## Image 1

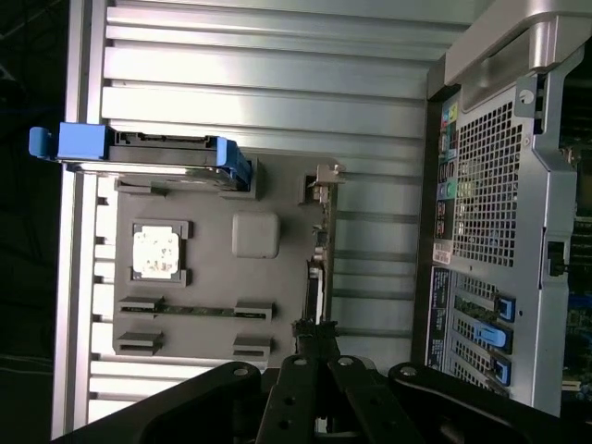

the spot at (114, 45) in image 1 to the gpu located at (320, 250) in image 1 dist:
29.9 cm.
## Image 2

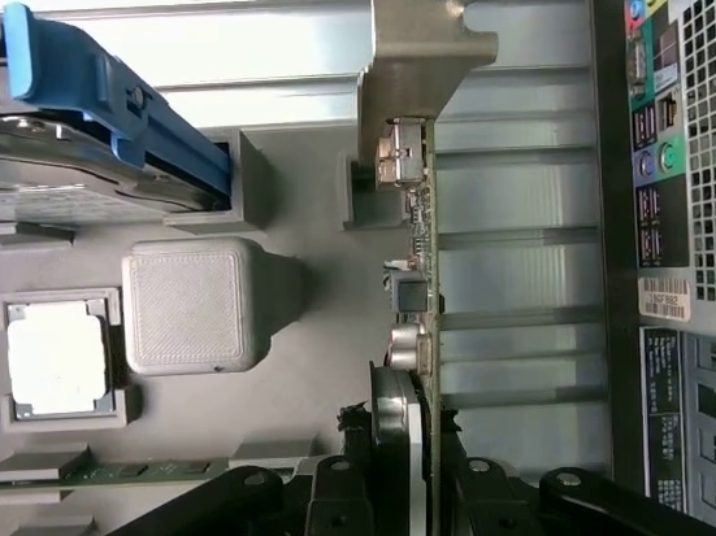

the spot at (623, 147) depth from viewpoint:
23.3 cm.
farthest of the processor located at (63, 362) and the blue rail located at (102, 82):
The processor.
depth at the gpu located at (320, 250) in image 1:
29.5 cm.
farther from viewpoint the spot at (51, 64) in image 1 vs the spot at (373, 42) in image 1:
The spot at (51, 64) in image 1.
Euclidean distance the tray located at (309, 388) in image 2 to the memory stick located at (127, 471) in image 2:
9.1 cm.
